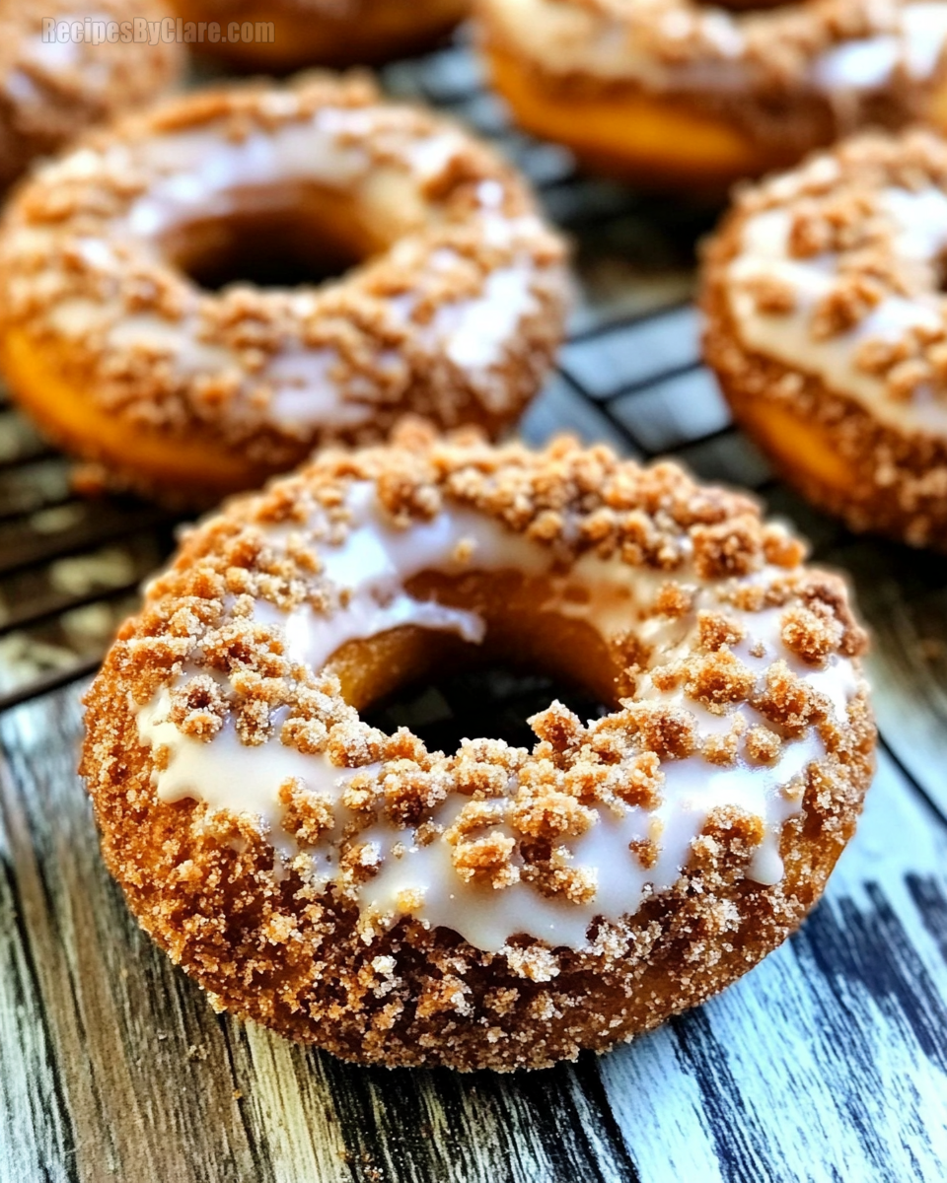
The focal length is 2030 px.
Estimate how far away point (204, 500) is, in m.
0.305
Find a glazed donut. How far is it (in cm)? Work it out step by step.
Position in the image: (484, 823)
Edge pixels: (94, 788), (869, 711)
Span in the image = √((869 − 94)² + (788 − 711)²) = 779 px
Actual span ≈ 8.8 cm
Depth = focal length × actual span ÷ span in the image = 2030 × 8.8 ÷ 779 = 22.9 cm
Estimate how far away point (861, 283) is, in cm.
29.4
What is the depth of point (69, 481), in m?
0.320
